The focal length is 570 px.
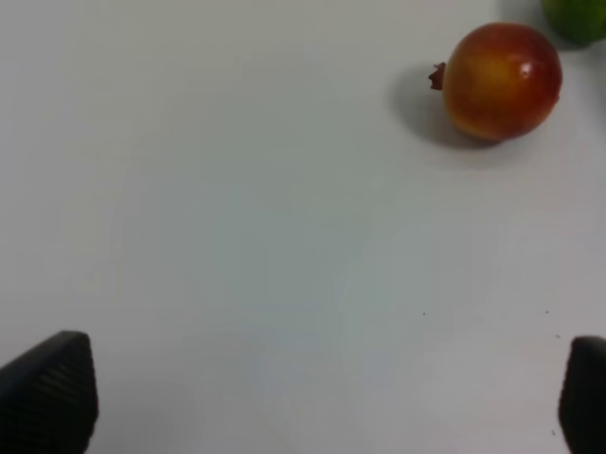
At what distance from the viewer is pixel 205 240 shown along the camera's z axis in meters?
0.411

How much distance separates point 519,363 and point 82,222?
31.2 centimetres

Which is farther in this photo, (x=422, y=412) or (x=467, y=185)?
(x=467, y=185)

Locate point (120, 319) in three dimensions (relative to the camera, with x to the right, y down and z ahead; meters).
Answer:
(-0.120, 0.063, 0.382)

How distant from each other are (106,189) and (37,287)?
0.281 ft

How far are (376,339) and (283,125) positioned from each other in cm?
18.7

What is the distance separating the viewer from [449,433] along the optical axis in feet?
1.089

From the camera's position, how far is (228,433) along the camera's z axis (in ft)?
1.110

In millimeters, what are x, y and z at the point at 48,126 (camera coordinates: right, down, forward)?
(-203, -78, 465)

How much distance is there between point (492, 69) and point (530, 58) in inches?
1.01

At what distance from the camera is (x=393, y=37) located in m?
0.498

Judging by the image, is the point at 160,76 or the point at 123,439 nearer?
the point at 123,439

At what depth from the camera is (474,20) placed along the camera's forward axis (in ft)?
1.650

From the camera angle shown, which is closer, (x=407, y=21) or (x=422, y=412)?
(x=422, y=412)

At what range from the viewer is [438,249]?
0.400m

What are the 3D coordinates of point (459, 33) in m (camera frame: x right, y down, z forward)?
(0.135, -0.163, 0.496)

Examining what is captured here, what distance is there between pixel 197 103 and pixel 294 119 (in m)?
0.081

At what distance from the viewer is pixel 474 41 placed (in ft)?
1.304

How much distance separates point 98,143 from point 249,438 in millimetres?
257

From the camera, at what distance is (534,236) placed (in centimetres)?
40.1

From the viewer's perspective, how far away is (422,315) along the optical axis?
0.373m
